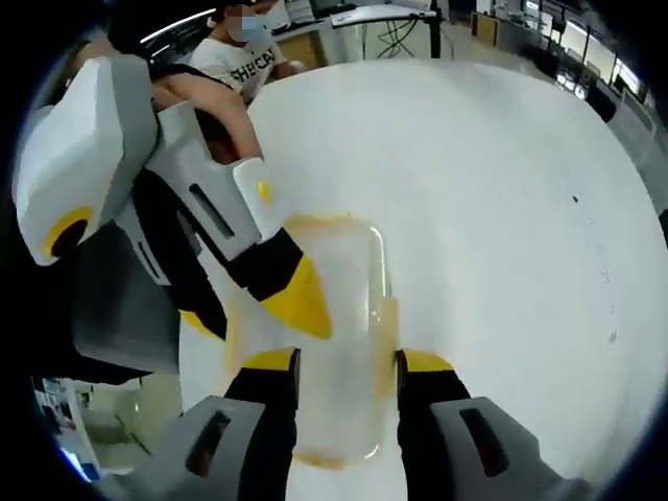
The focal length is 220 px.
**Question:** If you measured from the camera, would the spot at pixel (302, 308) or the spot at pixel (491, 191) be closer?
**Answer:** the spot at pixel (302, 308)

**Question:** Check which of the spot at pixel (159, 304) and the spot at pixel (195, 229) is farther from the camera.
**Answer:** the spot at pixel (159, 304)

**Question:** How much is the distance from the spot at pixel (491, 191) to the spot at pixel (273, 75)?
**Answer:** 33 in

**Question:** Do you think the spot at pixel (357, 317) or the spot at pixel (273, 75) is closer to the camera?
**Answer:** the spot at pixel (357, 317)

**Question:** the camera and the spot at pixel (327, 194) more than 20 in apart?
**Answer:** no

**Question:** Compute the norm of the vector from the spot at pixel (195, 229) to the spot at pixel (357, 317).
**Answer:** 6 in

